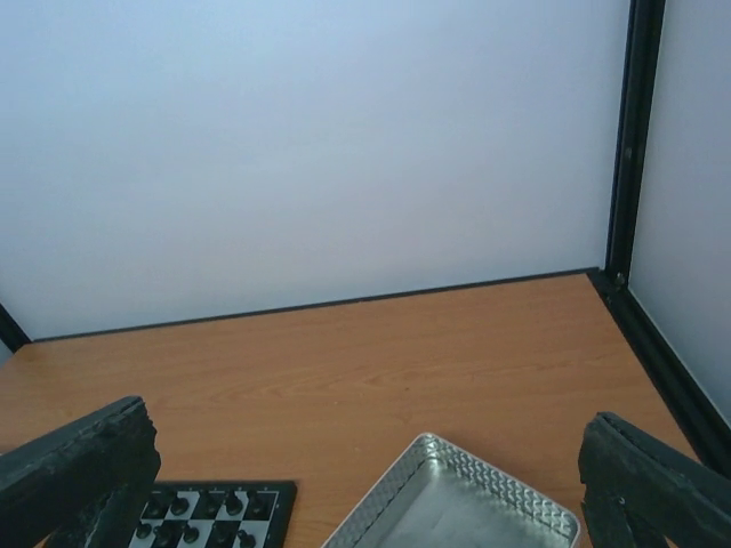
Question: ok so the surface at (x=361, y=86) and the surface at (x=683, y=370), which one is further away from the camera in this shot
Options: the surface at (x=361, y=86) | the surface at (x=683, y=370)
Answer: the surface at (x=361, y=86)

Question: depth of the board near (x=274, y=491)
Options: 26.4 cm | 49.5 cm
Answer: 49.5 cm

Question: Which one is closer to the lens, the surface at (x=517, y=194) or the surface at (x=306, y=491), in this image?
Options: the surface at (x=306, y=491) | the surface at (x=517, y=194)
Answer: the surface at (x=306, y=491)

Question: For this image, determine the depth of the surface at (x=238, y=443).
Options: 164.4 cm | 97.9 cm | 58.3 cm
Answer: 58.3 cm

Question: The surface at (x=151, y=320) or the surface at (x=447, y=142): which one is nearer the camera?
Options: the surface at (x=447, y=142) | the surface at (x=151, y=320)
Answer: the surface at (x=447, y=142)

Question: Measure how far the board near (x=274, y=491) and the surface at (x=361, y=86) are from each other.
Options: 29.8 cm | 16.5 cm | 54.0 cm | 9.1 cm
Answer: 54.0 cm

